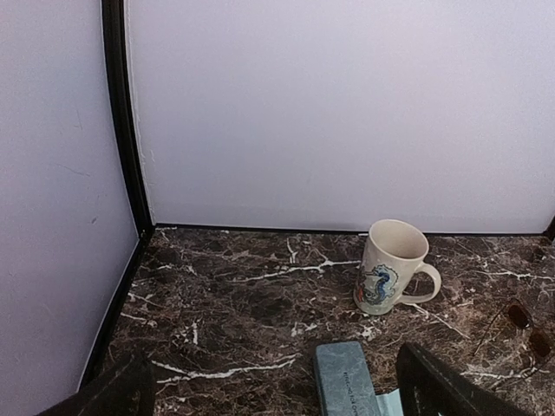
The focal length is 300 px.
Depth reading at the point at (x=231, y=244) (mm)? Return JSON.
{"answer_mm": 582}
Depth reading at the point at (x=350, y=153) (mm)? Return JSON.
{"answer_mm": 553}
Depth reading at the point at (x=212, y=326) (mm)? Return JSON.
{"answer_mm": 426}
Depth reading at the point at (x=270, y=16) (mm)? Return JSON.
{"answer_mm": 410}
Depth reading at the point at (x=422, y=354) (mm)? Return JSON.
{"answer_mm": 78}
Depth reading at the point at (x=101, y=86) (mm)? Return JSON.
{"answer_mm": 418}
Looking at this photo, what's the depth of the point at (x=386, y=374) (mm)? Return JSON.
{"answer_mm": 360}
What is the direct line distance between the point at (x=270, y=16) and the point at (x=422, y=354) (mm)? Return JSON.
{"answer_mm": 490}
